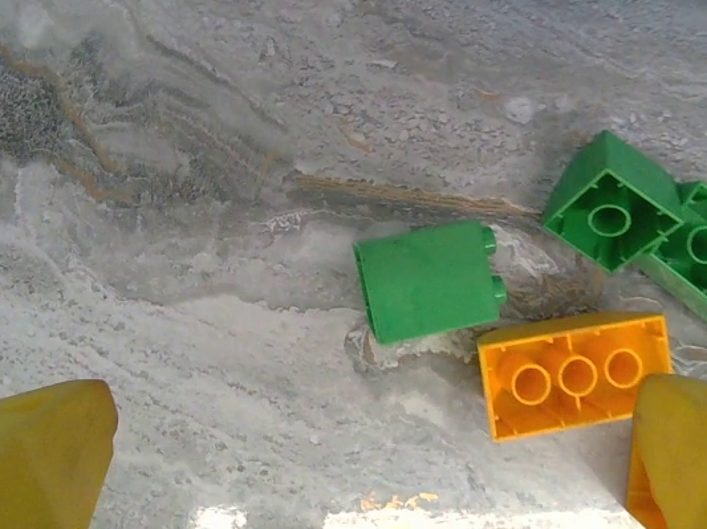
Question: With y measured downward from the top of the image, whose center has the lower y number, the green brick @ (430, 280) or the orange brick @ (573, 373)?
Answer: the green brick

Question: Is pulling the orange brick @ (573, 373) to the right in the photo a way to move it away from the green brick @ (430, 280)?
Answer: yes

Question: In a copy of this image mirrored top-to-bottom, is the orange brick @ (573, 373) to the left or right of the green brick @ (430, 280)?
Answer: right

